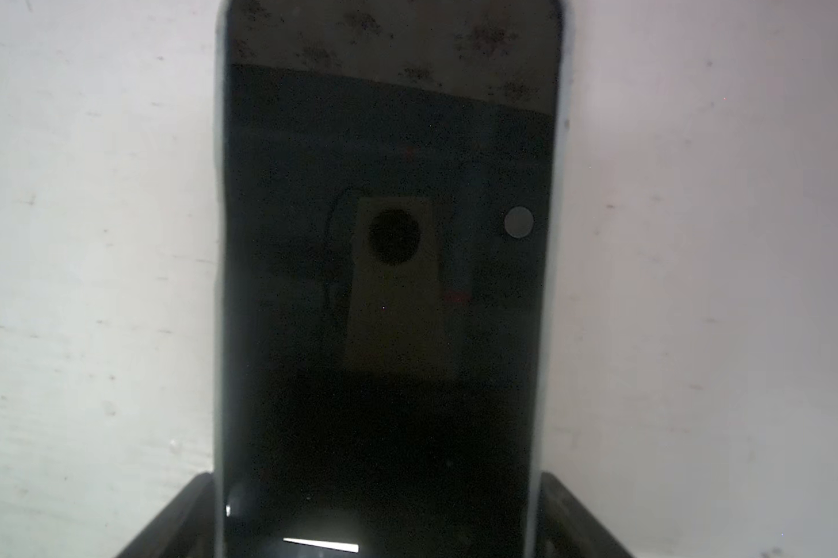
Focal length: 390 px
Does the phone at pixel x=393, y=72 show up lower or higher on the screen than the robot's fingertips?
Higher.
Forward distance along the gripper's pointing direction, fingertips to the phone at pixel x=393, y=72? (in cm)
3 centimeters.
